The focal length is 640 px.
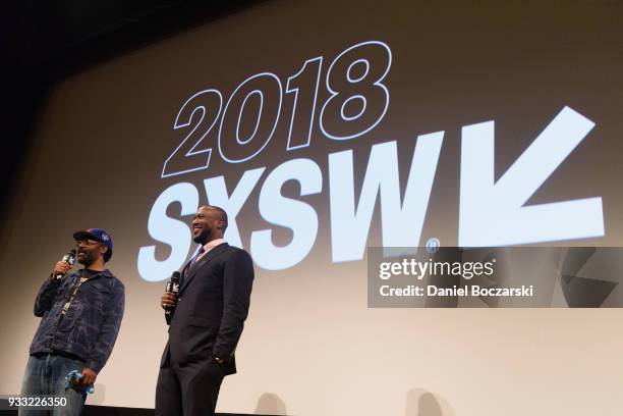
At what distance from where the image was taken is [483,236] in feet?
10.2

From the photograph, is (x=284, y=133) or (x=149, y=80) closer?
(x=284, y=133)

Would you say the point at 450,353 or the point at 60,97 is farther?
the point at 60,97

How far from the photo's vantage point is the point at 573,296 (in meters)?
2.85

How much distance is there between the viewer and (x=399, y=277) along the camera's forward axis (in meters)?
3.29

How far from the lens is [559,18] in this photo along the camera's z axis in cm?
323

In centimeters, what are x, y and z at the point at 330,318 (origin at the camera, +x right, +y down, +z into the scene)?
(10, 61, 349)

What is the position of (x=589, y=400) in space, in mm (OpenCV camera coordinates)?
(1182, 815, 2699)

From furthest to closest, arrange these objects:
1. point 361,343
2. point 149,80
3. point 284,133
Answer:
point 149,80
point 284,133
point 361,343

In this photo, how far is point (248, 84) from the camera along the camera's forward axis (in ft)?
14.3

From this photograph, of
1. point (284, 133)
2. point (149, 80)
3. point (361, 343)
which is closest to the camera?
point (361, 343)

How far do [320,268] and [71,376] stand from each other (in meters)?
1.47

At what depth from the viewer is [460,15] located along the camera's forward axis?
356cm

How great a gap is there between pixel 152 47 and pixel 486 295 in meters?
3.44

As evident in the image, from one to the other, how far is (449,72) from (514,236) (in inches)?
40.4

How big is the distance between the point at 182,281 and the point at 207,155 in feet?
5.98

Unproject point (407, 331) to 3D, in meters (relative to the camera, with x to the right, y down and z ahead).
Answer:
(0.49, 0.63, 3.23)

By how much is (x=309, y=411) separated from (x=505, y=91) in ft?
6.47

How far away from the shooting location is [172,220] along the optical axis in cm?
432

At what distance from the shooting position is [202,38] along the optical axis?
4.82 metres

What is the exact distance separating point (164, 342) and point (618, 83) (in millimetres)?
2997

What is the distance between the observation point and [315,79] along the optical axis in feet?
13.2

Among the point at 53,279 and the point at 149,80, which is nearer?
the point at 53,279
